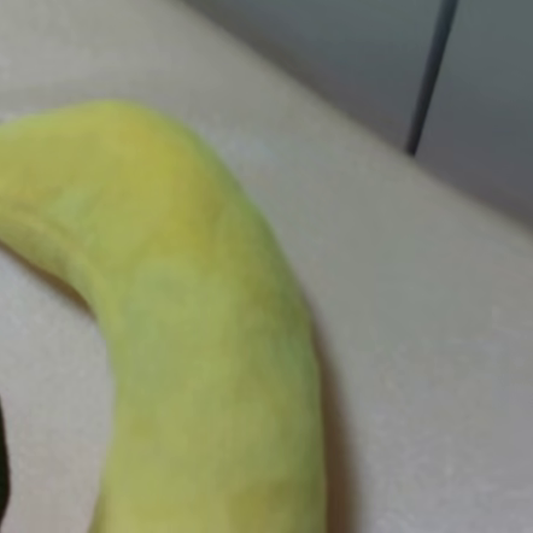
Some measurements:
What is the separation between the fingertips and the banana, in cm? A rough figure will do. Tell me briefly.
Right now, the banana is 7 cm from the gripper tips.
